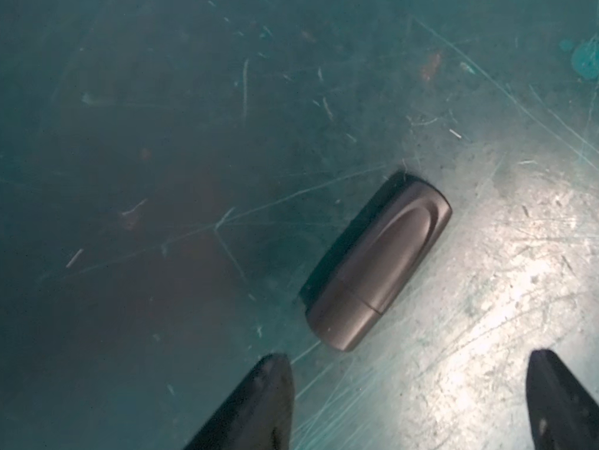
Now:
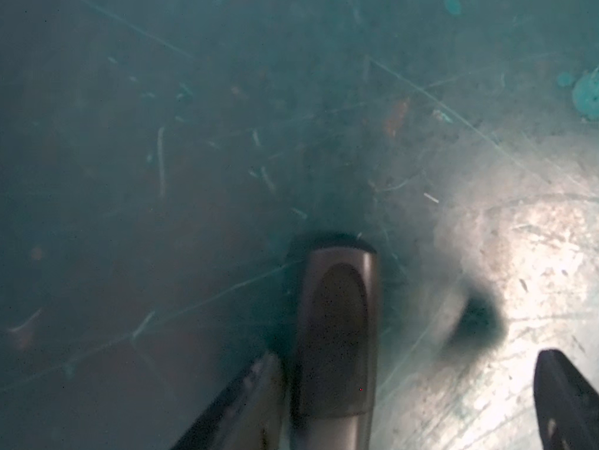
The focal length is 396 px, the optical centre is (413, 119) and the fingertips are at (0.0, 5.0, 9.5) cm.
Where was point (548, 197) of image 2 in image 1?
[548, 141]
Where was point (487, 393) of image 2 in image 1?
[492, 296]
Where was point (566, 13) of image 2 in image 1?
out of view
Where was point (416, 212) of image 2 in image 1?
[443, 144]
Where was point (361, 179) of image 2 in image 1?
[400, 114]
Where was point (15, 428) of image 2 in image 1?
[120, 293]
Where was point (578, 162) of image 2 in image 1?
[573, 114]
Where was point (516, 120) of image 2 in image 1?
[525, 75]
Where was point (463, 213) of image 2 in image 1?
[480, 148]
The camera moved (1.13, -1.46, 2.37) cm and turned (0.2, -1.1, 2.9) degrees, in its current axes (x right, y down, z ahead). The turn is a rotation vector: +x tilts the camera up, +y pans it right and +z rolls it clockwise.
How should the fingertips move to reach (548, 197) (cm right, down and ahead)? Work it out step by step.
Match in image 1: (548, 141)
Lens distortion: small
With the camera's turn undone = (548, 141) rotated by (-0.2, 1.1, -2.9) degrees = (558, 135)
Shift in y = 135 − 197 = -62 px
Pixels from centre = 135 − 119 = 16 px
Depth = (focal length × move down − pixels from centre × move ahead) / shift = (396 × (-1.46) − 16 × 2.37) / (-62) = (-578.16 − 37.92) / (-62) = -616.08 / (-62) = 9.9 cm
Right of the camera ≈ 3.4 cm
Down from the camera ≈ 1.8 cm
From the fingertips = (right, down, depth) − fingertips = (3.4, 1.8, 9.9) − (0.0, 5.0, 9.5) = (3.4, -3.2, 0.4) cm
Between the fingers? no
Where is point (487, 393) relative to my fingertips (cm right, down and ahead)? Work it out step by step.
Match in image 1: (492, 296)
Lens distortion: small
With the camera's turn undone = (492, 296) rotated by (-0.2, 1.1, -2.9) degrees = (509, 294)
Shift in y = 294 − 393 = -99 px
Pixels from centre = 294 − 119 = 175 px
Depth = (focal length × move down − pixels from centre × move ahead) / shift = (396 × (-1.46) − 175 × 2.37) / (-99) = (-578.16 − 414.75) / (-99) = -992.91 / (-99) = 10.0 cm
Right of the camera ≈ 1.9 cm
Down from the camera ≈ 6.4 cm
From the fingertips = (right, down, depth) − fingertips = (1.9, 6.4, 10.0) − (0.0, 5.0, 9.5) = (1.9, 1.4, 0.5) cm
Between the fingers? maybe
